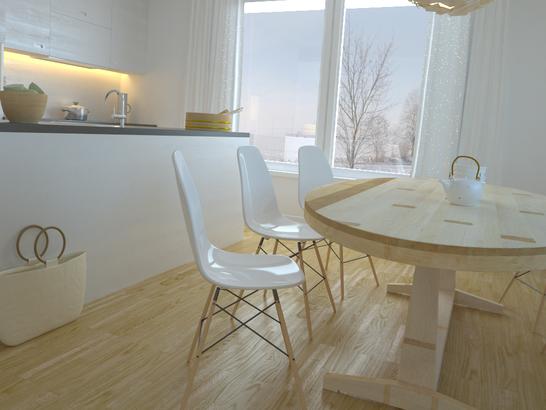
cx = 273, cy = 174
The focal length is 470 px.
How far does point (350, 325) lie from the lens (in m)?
2.48

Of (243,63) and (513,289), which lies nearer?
(513,289)

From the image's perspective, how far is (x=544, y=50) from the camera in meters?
4.04

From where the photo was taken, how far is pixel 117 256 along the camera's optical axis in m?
2.73

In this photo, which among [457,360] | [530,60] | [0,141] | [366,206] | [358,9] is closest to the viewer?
[366,206]

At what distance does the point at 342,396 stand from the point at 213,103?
3.96 meters

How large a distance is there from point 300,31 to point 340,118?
1035 millimetres

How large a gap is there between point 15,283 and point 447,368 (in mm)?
1899

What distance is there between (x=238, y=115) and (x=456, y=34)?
2.35 m

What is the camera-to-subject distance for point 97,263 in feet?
8.48

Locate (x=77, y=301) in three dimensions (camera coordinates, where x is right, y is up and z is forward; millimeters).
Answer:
(-954, -618, 2303)

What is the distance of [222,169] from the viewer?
373 cm

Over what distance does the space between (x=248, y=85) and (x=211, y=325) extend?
3440mm

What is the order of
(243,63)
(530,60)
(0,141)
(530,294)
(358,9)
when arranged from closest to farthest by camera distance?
(0,141) < (530,294) < (530,60) < (358,9) < (243,63)

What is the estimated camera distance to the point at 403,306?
281 cm

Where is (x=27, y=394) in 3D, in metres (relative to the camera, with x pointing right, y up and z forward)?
(-0.88, -0.78, 1.69)

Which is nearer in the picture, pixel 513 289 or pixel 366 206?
pixel 366 206

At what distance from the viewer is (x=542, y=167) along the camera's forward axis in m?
4.10

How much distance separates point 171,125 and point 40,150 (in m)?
3.52

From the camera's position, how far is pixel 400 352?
2.21 meters

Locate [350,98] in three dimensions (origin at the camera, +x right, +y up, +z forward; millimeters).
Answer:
(792, 787, 4850)

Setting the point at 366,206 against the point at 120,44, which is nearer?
the point at 366,206

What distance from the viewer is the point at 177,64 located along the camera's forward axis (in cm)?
558
